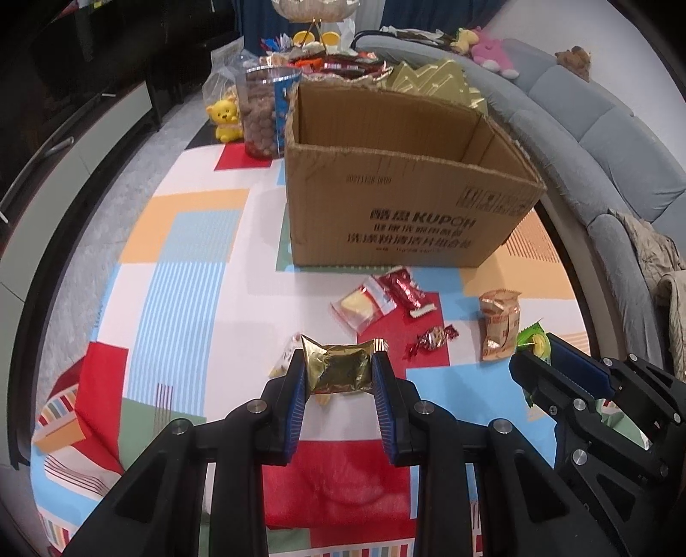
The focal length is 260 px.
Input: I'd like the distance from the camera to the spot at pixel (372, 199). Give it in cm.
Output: 19.6 centimeters
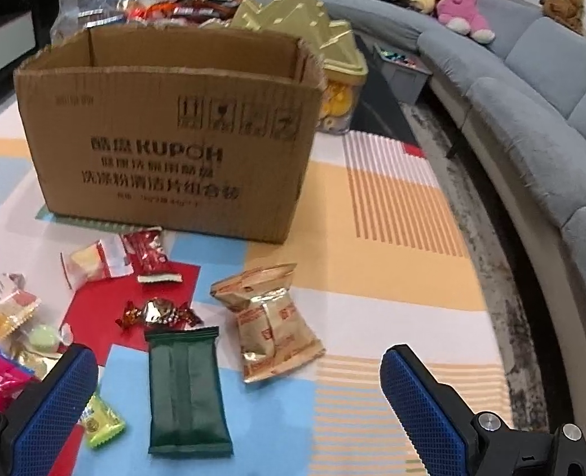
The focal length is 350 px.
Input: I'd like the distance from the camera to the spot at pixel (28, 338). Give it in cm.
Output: 19.7 centimeters
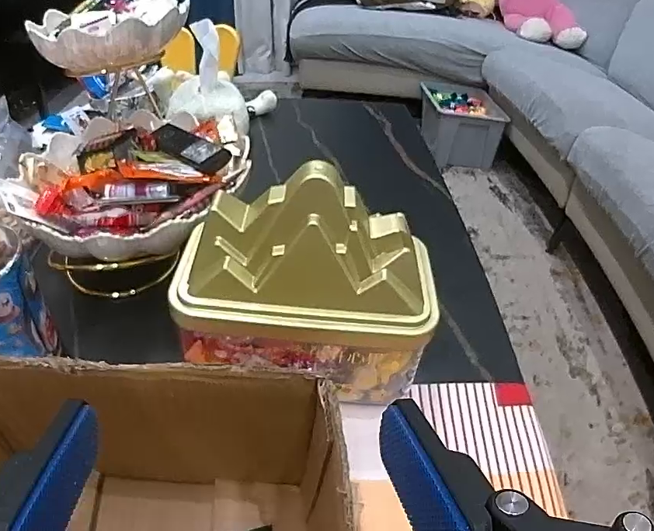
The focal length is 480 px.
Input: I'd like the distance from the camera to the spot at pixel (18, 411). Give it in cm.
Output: 25.4 centimeters
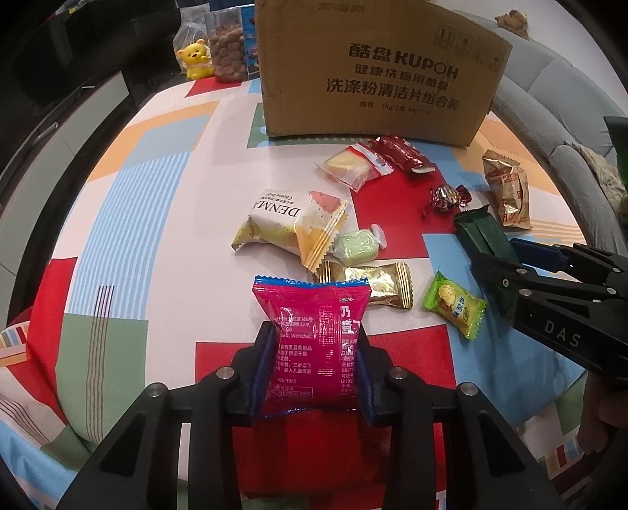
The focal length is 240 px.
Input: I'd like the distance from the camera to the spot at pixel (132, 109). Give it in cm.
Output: 103.8 centimeters
